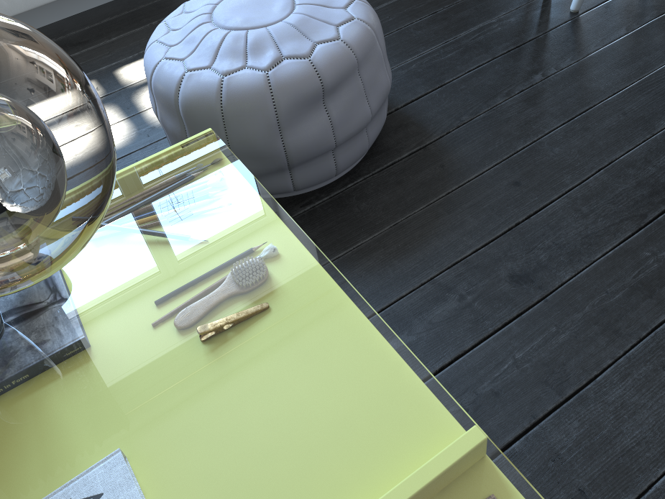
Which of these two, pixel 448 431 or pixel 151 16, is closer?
pixel 151 16

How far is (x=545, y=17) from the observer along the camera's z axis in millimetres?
1960

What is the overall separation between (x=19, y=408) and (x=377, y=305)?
1062 cm

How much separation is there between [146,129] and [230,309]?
9138 mm

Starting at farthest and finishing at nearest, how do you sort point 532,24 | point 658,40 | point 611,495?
point 532,24, point 658,40, point 611,495

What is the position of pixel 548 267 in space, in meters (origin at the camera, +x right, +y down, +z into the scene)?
(0.45, 0.04, 1.32)

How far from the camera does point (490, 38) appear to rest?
1919mm

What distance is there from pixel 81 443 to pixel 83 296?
7.53ft

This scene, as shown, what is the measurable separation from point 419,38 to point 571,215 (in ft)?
2.84

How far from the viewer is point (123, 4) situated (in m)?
2.42

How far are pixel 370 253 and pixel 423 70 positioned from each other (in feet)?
2.38

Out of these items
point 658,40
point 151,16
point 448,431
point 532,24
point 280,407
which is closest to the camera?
point 658,40

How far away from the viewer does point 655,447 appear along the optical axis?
1062mm

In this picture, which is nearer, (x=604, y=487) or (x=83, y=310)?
(x=604, y=487)

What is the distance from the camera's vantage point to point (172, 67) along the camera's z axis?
1382 mm

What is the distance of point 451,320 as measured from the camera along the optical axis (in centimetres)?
127

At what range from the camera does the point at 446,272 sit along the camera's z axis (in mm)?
1348

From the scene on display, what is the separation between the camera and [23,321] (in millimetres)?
10483

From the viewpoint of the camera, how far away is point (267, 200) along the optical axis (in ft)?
34.5

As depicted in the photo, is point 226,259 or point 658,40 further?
point 226,259

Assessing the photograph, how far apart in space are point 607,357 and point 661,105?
80 centimetres

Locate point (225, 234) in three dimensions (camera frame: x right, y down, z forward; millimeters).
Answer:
(-1801, -254, 10698)

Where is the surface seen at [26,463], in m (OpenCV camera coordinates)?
(-4.73, 3.27, 10.26)
